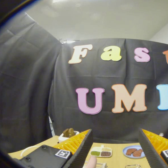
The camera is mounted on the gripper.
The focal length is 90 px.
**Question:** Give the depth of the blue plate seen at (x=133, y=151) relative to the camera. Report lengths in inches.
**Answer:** around 16.6 inches

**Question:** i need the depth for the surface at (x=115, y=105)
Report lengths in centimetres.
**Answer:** around 85.4 centimetres

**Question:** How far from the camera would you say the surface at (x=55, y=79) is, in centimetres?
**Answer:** around 114.9 centimetres

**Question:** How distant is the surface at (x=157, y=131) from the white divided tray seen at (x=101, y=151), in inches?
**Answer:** around 24.3 inches

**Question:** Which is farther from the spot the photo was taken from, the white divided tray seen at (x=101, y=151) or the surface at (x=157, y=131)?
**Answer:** the surface at (x=157, y=131)

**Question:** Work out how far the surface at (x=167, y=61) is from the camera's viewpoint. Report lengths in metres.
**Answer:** around 0.774 metres

